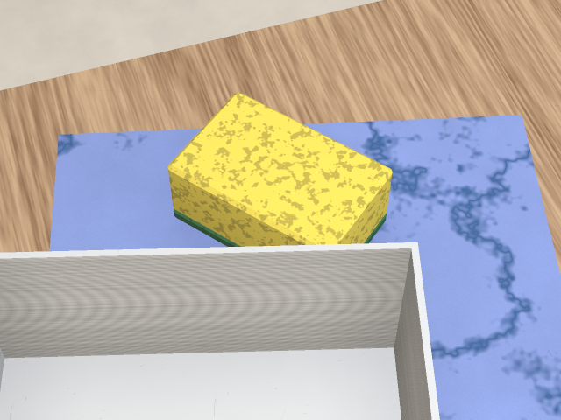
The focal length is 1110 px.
the depth at the sponge at column 275, row 182, in mm? Just the number.
=> 510
From the camera's viewpoint, is pixel column 491, row 362 closer in than pixel column 430, row 40? (yes/no)
=> Yes.
i need the depth for pixel column 153, row 262
Report lengths in mm. Just the number.
=> 439
What depth does the camera see pixel column 463, row 261 at, in mm? Just the number.
=> 534
Estimate the true distance between the sponge at column 275, row 182 and pixel column 191, row 175. Report lengths in mm. Just the number.
=> 39
Report the depth value at pixel column 397, row 304. Report lengths in mm. Just the number.
=> 472
